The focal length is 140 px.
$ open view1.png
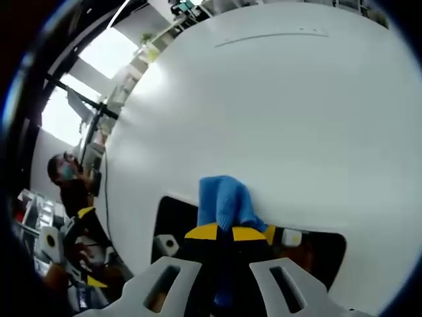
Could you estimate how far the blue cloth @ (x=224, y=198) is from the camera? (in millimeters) 111
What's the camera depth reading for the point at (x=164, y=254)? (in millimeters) 153
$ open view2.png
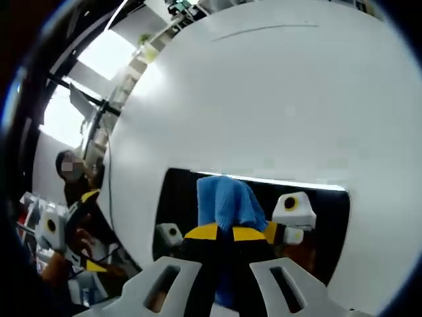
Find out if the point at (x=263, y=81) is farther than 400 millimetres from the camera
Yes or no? No
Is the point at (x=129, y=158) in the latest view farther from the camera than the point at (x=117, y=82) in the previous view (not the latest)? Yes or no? No
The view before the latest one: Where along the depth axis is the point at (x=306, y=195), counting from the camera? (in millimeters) 108
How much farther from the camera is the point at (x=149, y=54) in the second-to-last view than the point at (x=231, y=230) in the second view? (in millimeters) 2408
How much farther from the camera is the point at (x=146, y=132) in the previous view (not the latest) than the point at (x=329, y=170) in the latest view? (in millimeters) 175
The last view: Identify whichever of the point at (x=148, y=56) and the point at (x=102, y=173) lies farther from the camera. point at (x=148, y=56)
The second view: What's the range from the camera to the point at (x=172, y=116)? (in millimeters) 242
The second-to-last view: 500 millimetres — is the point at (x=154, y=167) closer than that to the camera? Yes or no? Yes
